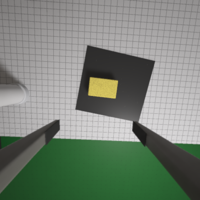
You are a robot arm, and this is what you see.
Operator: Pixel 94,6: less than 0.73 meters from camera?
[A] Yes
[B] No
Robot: [A]
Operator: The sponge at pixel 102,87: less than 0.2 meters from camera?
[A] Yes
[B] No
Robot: [B]
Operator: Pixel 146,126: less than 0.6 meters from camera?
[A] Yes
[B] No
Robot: [A]
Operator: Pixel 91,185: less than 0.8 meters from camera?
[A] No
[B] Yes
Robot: [A]
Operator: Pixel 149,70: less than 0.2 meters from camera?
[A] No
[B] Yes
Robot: [A]
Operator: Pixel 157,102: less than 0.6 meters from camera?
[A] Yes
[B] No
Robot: [A]
